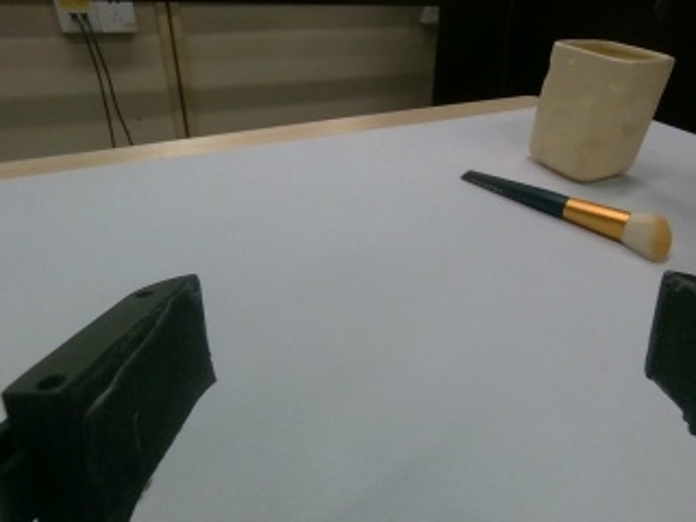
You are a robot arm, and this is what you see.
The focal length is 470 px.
the spot at (166, 46) minus the spot at (399, 177) depth = 908 mm
the spot at (449, 40) minus the spot at (53, 316) depth = 1091 mm
the spot at (531, 92) minus the spot at (436, 440) depth = 1146 mm
depth order the cup @ (601, 107) vs the spot at (503, 394) - farther = The cup @ (601, 107)
depth reading for the small brush @ (570, 207) = 348 mm
the spot at (436, 440) ↔ the cup @ (601, 107) distance = 320 mm
the spot at (53, 316) ↔ the small brush @ (570, 207) distance = 342 mm
